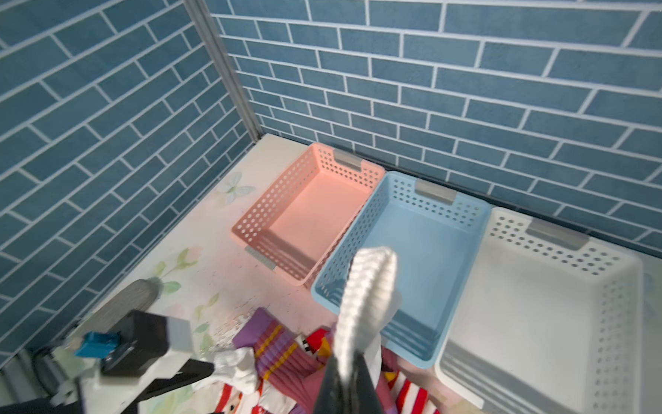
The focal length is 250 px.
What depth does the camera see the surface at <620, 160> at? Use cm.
37.1
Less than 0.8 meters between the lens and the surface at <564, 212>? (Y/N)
Y.
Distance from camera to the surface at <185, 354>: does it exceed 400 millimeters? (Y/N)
N.
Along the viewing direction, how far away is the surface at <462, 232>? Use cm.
52.0
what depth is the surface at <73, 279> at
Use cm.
57.4
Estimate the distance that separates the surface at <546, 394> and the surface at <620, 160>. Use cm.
34.9
